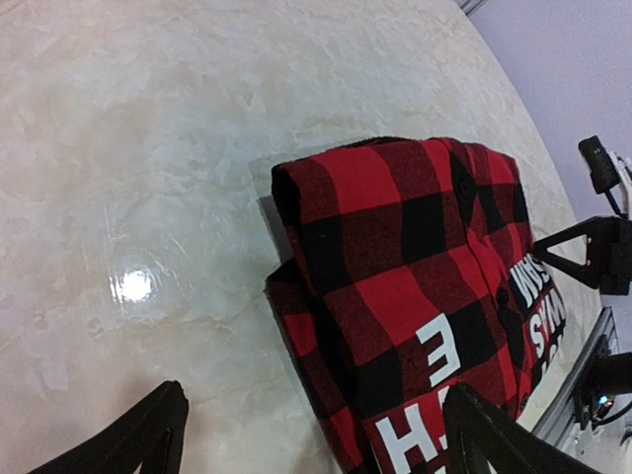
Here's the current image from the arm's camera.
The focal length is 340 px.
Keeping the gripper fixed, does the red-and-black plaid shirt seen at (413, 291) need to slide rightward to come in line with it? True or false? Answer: false
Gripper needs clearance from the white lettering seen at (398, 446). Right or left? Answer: left
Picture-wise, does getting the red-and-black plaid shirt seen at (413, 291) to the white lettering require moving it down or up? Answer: down
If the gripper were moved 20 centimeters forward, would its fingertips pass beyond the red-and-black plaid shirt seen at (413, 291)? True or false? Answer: true
